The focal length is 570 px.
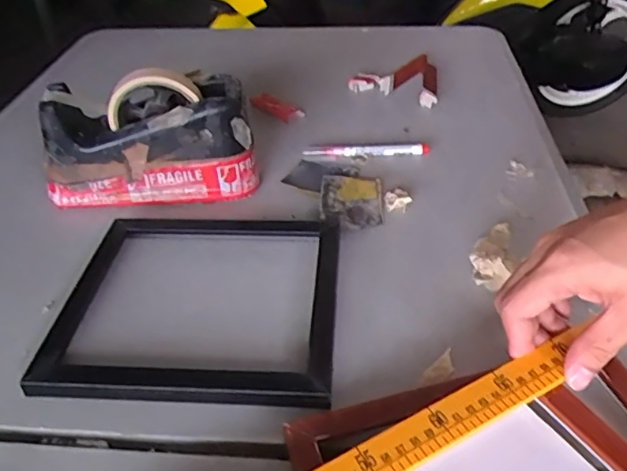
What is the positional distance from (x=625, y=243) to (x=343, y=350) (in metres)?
0.19

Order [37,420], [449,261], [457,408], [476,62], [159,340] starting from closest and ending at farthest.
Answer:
1. [457,408]
2. [37,420]
3. [159,340]
4. [449,261]
5. [476,62]

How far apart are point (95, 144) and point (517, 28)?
1475mm

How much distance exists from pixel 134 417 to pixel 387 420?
0.17m

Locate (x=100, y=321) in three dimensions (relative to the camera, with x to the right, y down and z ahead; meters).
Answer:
(-0.166, 0.067, 0.442)

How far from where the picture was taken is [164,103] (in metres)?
0.54

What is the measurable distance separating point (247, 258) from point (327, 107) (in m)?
0.30

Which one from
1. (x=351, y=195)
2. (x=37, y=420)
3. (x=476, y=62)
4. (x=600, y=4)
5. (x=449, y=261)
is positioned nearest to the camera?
(x=37, y=420)

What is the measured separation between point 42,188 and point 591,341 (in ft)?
1.65

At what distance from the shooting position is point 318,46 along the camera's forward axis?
893mm

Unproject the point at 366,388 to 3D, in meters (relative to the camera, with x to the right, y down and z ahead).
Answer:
(0.036, 0.102, 0.377)

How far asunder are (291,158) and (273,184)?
0.166 feet

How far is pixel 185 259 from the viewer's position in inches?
19.99

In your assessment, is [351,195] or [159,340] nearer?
[159,340]

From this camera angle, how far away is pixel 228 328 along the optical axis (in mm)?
444

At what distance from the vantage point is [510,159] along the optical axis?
61.1 centimetres

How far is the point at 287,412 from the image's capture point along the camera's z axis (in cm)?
37.8

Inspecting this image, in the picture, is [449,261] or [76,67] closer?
[449,261]

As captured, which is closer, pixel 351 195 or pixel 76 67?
pixel 351 195

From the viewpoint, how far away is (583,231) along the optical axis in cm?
33.2

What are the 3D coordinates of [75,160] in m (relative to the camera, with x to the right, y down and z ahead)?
(-0.227, -0.072, 0.539)

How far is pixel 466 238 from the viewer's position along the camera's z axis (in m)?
0.52

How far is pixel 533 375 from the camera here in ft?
1.14
